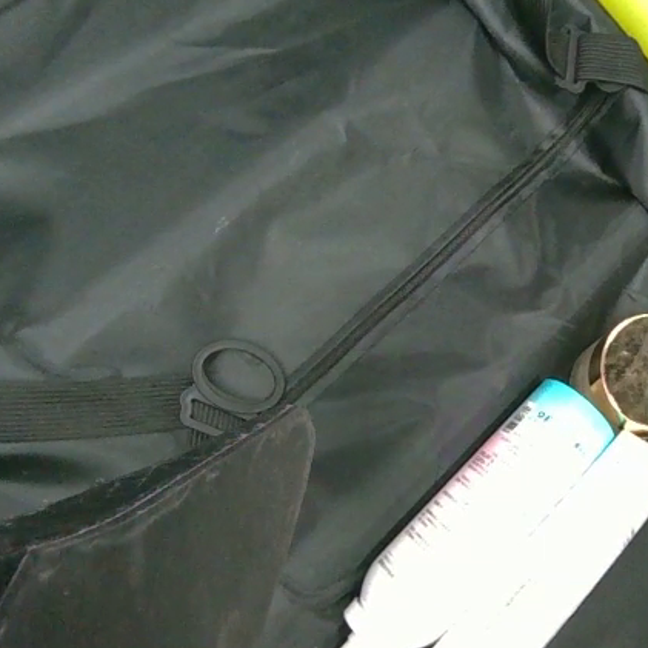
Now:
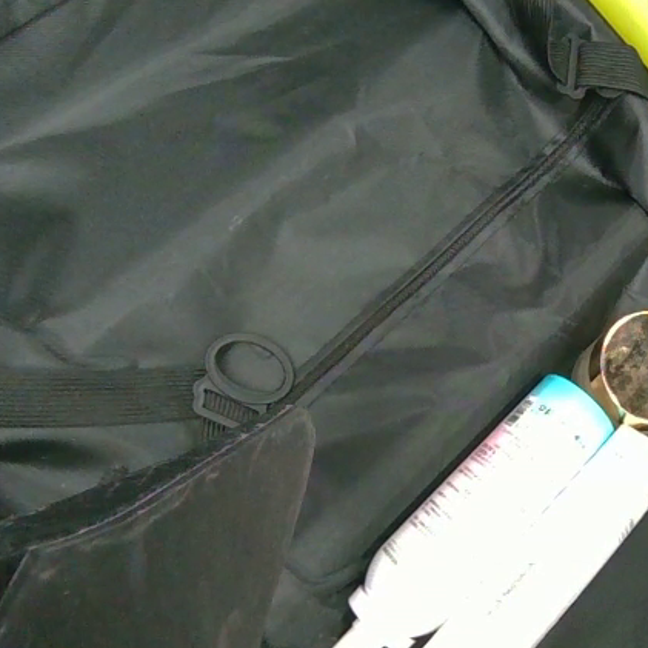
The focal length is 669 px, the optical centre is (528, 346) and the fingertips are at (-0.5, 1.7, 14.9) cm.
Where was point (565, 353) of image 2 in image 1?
[564, 356]
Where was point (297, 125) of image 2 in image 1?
[285, 121]
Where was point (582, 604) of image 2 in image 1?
[583, 614]
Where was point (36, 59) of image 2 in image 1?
[6, 52]
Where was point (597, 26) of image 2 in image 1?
[597, 17]
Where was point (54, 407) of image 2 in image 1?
[34, 420]
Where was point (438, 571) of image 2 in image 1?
[436, 583]
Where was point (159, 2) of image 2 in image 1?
out of view
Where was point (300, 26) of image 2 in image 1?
[288, 16]
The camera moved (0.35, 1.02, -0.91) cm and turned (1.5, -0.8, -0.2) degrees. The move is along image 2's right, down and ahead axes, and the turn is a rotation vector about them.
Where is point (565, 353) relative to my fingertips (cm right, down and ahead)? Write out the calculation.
In image 1: (564, 356)
Lens distortion: small
Without the rotation = (564, 356) rotated by (-1.5, 0.8, 0.2) degrees = (573, 374)
Shift in y = 374 − 353 = 21 px
Pixels from centre = 374 − 346 = 28 px
Depth = (focal length × move down − pixels from centre × move ahead) ÷ shift = (669 × 1.02 − 28 × (-0.91)) ÷ 21 = (682.38 − (-25.48)) ÷ 21 = 707.86 ÷ 21 = 33.7 cm
Right of the camera = (x − centre x) × depth ÷ focal length = (565 − 528) × 33.7 ÷ 669 = 1.9 cm
Down from the camera = (y − centre y) × depth ÷ focal length = (353 − 346) × 33.7 ÷ 669 = 0.4 cm
Offset = (right, down, depth) − fingertips = (1.9, 0.4, 33.7) − (-0.5, 1.7, 14.9) = (2.4, -1.3, 18.8) cm
Between the fingers? no
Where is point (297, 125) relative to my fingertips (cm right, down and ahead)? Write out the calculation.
In image 1: (285, 121)
Lens distortion: small
Without the rotation = (285, 121) rotated by (-1.5, 0.8, 0.2) degrees = (298, 141)
Shift in y = 141 − 125 = 16 px
Pixels from centre = 141 − 346 = -205 px
Depth = (focal length × move down − pixels from centre × move ahead) ÷ shift = (669 × 1.02 − (-205) × (-0.91)) ÷ 16 = (682.38 − 186.55) ÷ 16 = 495.83 ÷ 16 = 31.0 cm
Right of the camera ≈ -10.8 cm
Down from the camera ≈ -10.3 cm
Offset = (right, down, depth) − fingertips = (-10.8, -10.3, 31.0) − (-0.5, 1.7, 14.9) = (-10.3, -12.0, 16.1) cm
Between the fingers? no
